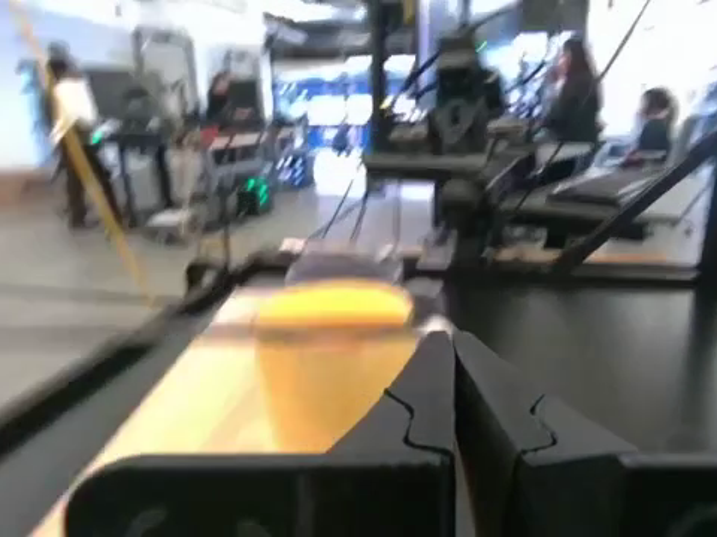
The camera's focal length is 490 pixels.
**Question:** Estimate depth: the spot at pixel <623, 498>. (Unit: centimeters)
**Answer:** Approx. 3.6 cm

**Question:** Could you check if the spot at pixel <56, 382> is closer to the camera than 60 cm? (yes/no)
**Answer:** Yes

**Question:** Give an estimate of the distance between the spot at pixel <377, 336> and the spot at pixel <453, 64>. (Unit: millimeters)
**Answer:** Approx. 457 mm

